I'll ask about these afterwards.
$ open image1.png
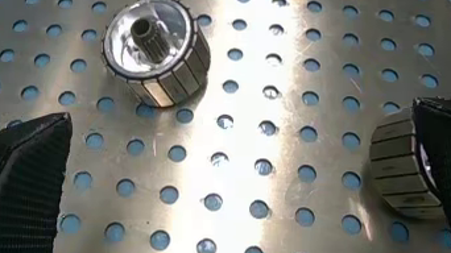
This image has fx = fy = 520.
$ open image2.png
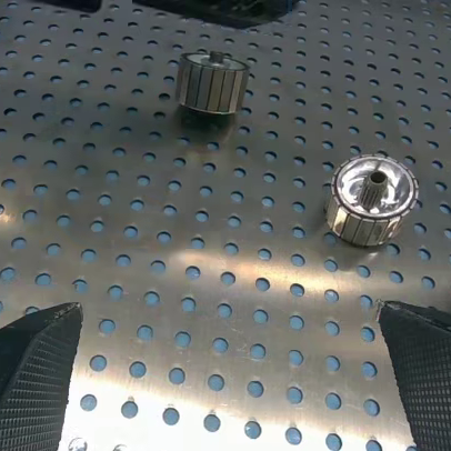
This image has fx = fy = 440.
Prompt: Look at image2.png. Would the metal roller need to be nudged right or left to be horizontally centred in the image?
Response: left

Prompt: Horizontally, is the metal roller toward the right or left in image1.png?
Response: left

